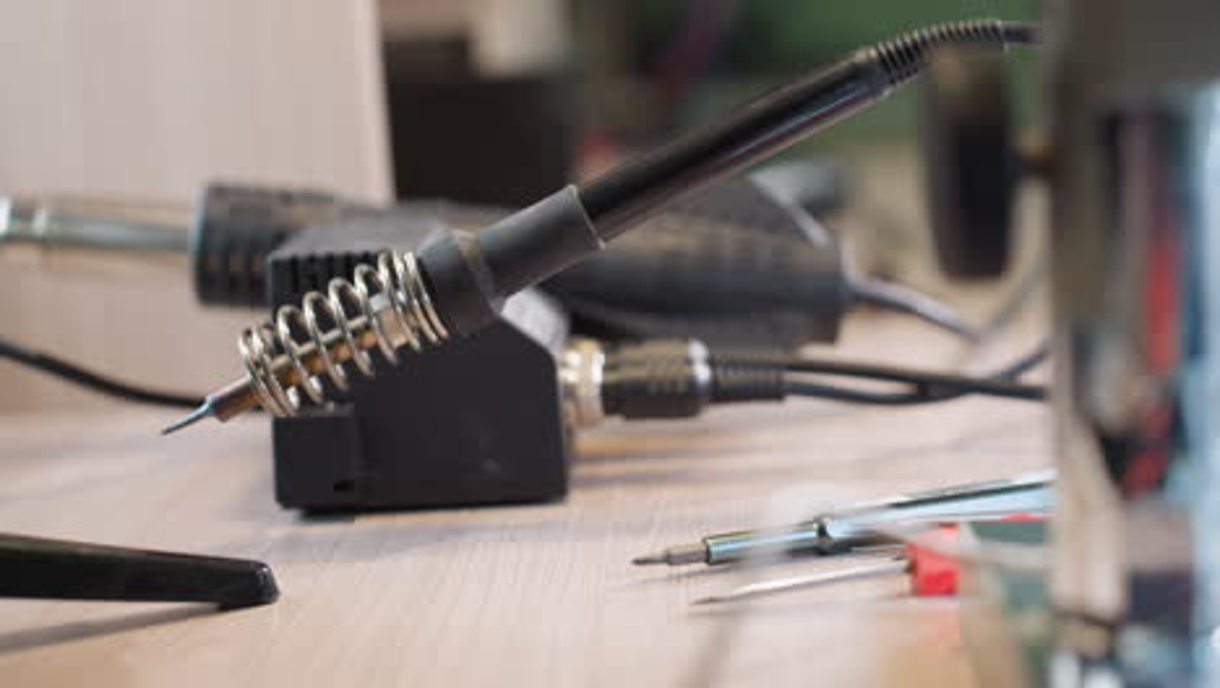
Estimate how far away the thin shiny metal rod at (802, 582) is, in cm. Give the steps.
Edge pixels: (695, 601), (910, 566)
True size across the line of sight ≈ 4.8 cm
Size in pixels = √((910 − 695)² + (601 − 566)²) = 218 px
Focal length ≈ 1340 px
Depth = focal length × true size / size in pixels = 1340 × 4.8 / 218 = 29.5 cm
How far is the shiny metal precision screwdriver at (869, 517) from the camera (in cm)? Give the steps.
Edge pixels: (635, 564), (1052, 485)
True size across the line of sight ≈ 9.8 cm
Size in pixels = √((1052 − 635)² + (564 − 485)²) = 424 px
Depth = focal length × true size / size in pixels = 1340 × 9.8 / 424 = 31.0 cm
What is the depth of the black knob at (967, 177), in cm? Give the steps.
Edge pixels: (961, 46), (976, 281)
True size across the line of sight ≈ 3.7 cm
Size in pixels = √((976 − 961)² + (281 − 46)²) = 235 px
Depth = focal length × true size / size in pixels = 1340 × 3.7 / 235 = 21.1 cm
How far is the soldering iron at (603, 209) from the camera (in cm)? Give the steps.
Edge pixels: (160, 433), (965, 23)
True size across the line of sight ≈ 20.0 cm
Size in pixels = √((965 − 160)² + (433 − 23)²) = 903 px
Depth = focal length × true size / size in pixels = 1340 × 20.0 / 903 = 29.7 cm
